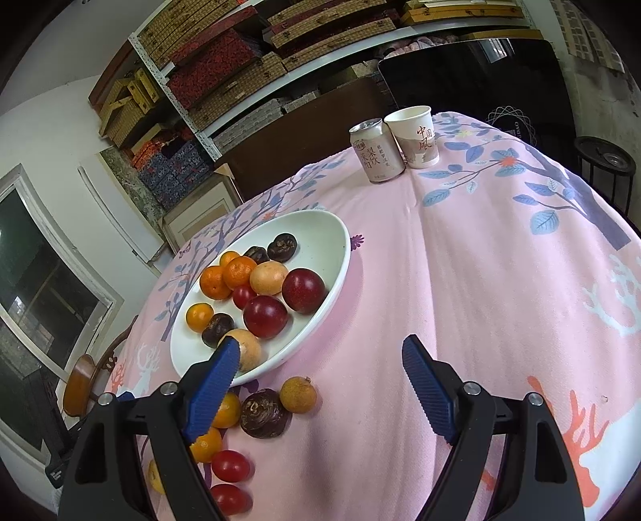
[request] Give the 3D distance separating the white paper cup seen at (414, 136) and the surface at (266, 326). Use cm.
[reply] Best guess: 29.8 cm.
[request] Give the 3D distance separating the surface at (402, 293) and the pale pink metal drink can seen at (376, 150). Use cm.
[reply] Best guess: 22.2 cm.
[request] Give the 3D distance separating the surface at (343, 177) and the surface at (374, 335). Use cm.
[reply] Best guess: 32.7 cm.
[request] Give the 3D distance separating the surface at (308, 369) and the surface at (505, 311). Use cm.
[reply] Best guess: 15.6 cm.
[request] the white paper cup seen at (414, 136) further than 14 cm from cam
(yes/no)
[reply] Yes.
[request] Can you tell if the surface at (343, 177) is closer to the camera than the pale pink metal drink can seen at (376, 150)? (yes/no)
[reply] No.
